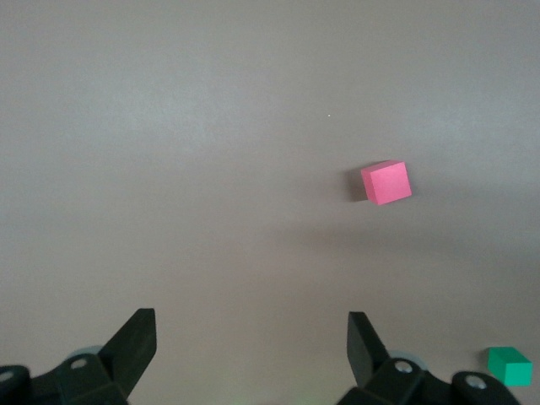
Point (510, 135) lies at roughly 58.9 centimeters from the camera.
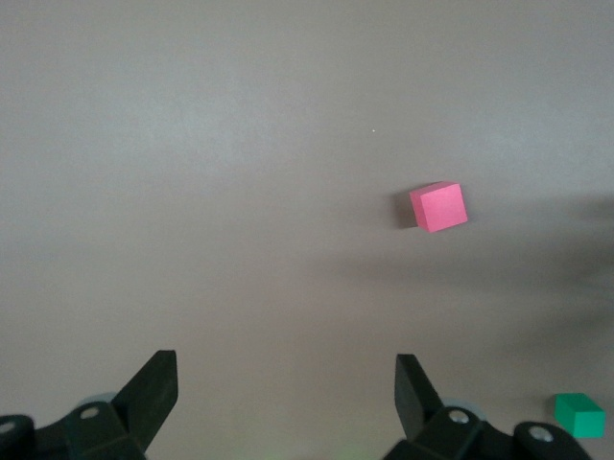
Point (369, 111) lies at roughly 57.8 centimeters from the camera.
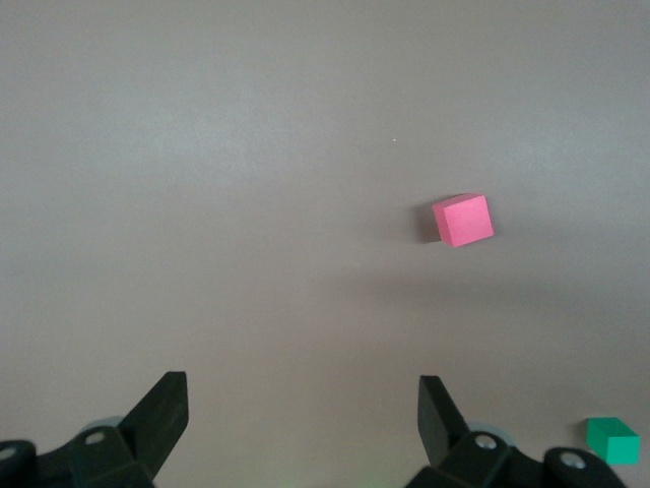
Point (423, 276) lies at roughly 62.4 centimeters from the camera.
